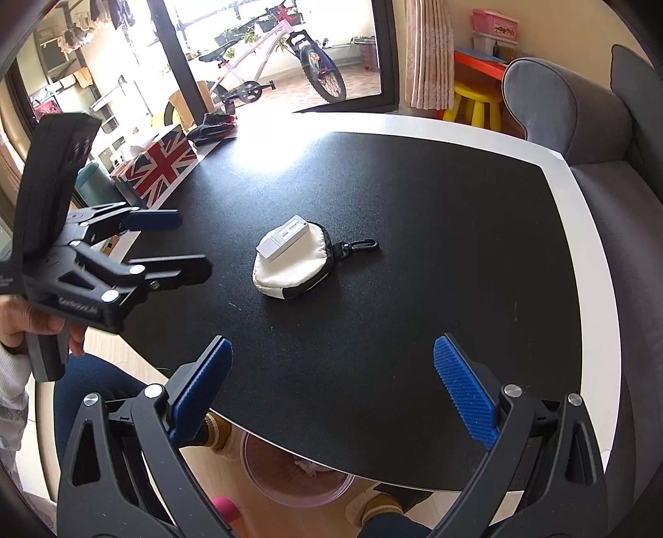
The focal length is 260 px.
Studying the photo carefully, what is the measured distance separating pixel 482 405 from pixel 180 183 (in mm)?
534

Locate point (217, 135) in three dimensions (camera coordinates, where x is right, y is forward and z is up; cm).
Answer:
(-25.7, 47.9, 30.2)

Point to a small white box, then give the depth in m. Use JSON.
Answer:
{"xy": [282, 244], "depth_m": 0.246}

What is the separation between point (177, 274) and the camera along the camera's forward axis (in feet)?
0.402

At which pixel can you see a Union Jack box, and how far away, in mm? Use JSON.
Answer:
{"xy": [159, 164], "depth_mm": 384}

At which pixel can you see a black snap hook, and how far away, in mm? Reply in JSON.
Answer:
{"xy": [359, 248], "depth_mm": 251}

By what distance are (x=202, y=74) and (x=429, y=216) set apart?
1.624 metres

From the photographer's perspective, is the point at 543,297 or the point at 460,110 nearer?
the point at 543,297

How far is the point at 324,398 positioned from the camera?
183mm

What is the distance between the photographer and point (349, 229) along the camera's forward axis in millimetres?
274

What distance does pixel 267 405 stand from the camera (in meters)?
0.186

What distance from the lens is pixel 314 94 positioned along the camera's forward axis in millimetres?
1646

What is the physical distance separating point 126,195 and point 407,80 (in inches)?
52.73

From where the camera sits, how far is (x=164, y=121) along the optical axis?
3.876 ft

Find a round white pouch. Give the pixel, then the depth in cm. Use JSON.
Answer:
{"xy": [290, 270], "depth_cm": 23.5}

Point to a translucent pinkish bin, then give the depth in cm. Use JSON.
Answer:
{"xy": [298, 479], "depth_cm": 42.5}

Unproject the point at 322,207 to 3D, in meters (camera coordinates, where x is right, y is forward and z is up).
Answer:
(-0.010, 0.300, 0.073)

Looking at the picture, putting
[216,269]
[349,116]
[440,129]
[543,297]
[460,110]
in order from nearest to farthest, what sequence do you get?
1. [543,297]
2. [216,269]
3. [440,129]
4. [349,116]
5. [460,110]

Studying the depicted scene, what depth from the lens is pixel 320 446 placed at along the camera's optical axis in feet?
0.529

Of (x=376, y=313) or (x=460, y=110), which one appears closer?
(x=376, y=313)

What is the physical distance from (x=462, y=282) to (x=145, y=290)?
0.247 m

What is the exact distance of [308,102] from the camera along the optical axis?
60.94 inches
